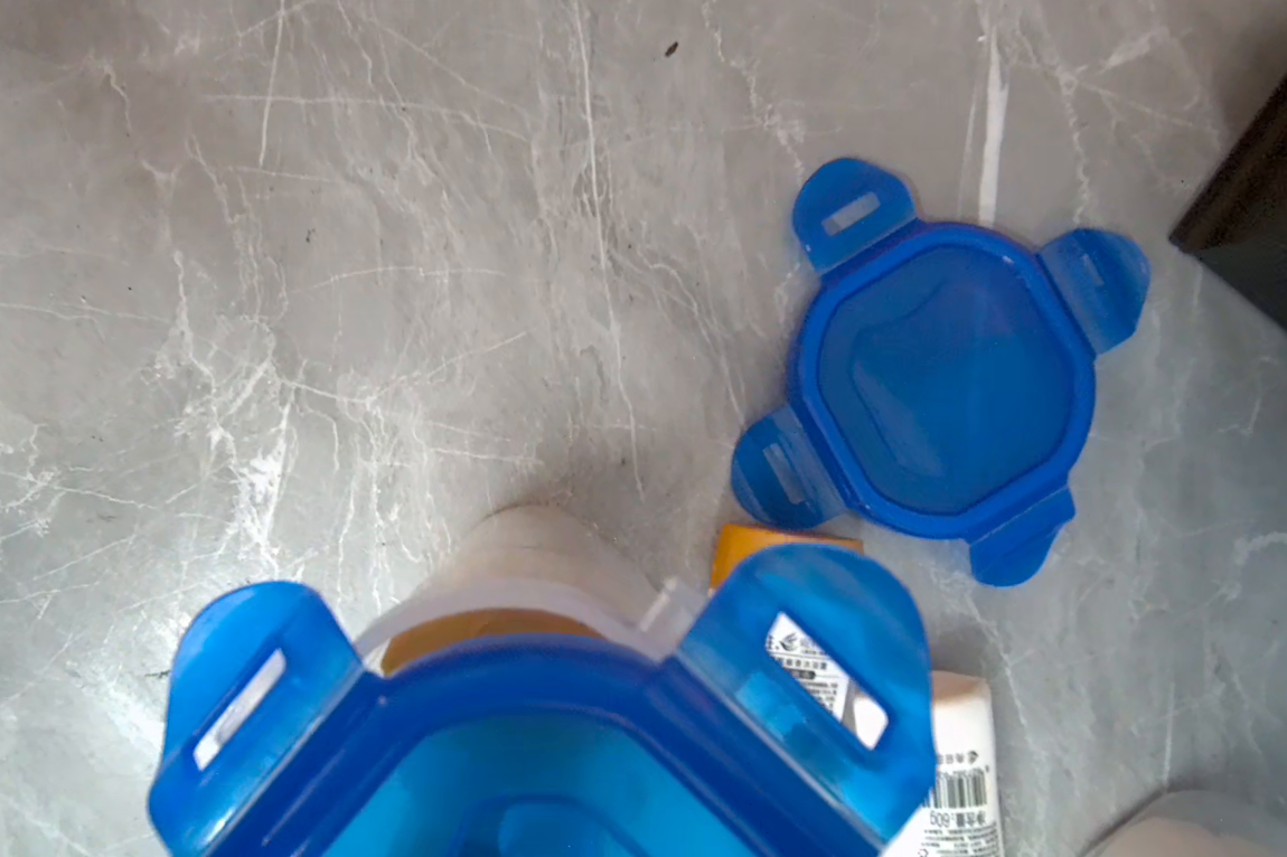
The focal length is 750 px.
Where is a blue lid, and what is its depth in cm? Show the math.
Location: (929, 431)
Edge pixels: (890, 526), (976, 227)
Size in pixels = sqrt((976 - 890)^2 + (526 - 227)^2) = 311 px
Physical size: about 8.4 cm
Depth = focal length * physical size / size in pixels = 750 * 8.4 / 311 = 20.3 cm
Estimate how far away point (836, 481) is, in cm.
21.8
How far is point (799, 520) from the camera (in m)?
0.224
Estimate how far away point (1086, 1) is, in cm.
22.0
